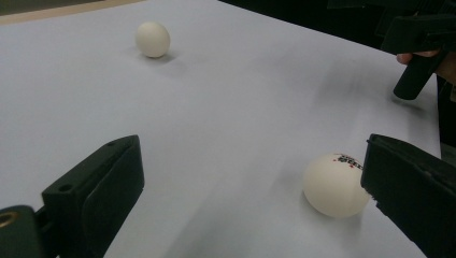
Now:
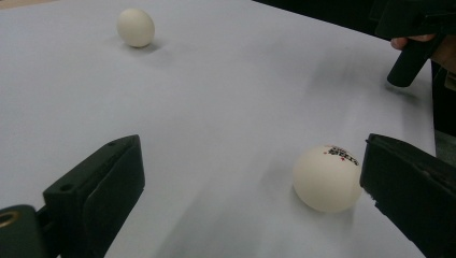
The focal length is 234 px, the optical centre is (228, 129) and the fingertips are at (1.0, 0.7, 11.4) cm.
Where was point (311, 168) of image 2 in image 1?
[321, 174]
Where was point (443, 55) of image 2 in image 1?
[448, 70]
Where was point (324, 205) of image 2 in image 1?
[333, 211]
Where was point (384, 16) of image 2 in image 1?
[389, 33]
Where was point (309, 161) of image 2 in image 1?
[318, 168]
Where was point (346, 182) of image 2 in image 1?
[355, 188]
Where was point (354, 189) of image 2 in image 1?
[362, 195]
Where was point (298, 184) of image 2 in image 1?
[308, 190]
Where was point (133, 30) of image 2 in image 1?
[150, 42]
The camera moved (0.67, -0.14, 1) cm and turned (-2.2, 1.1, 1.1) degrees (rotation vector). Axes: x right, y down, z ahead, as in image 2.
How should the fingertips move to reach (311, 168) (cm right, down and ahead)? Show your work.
In image 1: (321, 174)
Lens distortion: small
Corrected for the turn = (321, 174) rotated by (2.2, -1.1, -1.1) degrees = (316, 163)
Parallax in x = 316 - 311 = 5 px, too small to triangulate
Depth ≈ 13.3 cm
Right of the camera = (x - centre x) · depth / focal length = (311 - 228) · 13.3 / 234 = 4.7 cm
Down from the camera = (y - centre y) · depth / focal length = (168 - 129) · 13.3 / 234 = 2.2 cm
Offset = (right, down, depth) - fingertips = (4.7, 2.2, 13.3) - (1.0, 0.7, 11.4) = (3.7, 1.5, 1.9) cm
If I closed now, would that point be between the fingertips? no
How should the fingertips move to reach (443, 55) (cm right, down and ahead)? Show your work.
In image 1: (448, 70)
Lens distortion: small
Corrected for the turn = (448, 70) rotated by (2.2, -1.1, -1.1) degrees = (441, 57)
Parallax in x = 441 - 443 = -2 px, too small to triangulate
Depth ≈ 23.5 cm
Right of the camera ≈ 21.8 cm
Down from the camera ≈ -7.5 cm
Offset = (right, down, depth) - fingertips = (21.8, -7.5, 23.5) - (1.0, 0.7, 11.4) = (20.8, -8.2, 12.1) cm
If I closed now, would that point be between the fingertips? no
